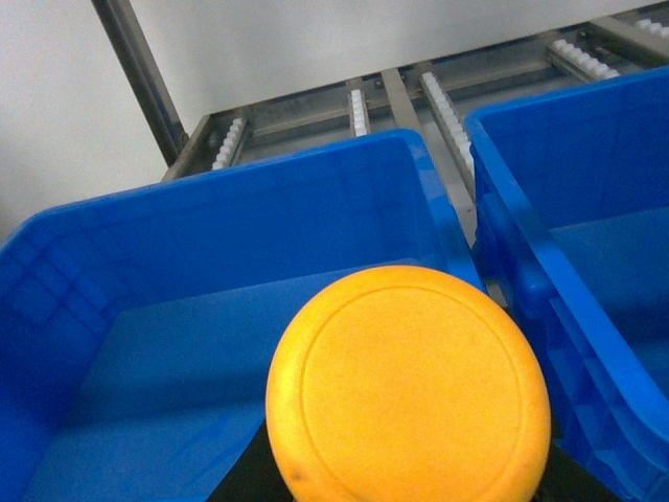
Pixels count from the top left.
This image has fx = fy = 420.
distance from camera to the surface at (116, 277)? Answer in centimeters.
Maybe 50.7 cm.
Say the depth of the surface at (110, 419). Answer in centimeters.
43.0 cm, roughly.
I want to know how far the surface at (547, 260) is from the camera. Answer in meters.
About 0.234 m from the camera.
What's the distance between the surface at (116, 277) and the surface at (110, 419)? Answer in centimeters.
About 16.7 cm.
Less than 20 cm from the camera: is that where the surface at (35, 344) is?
no
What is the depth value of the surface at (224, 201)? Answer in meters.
I'd say 0.438 m.
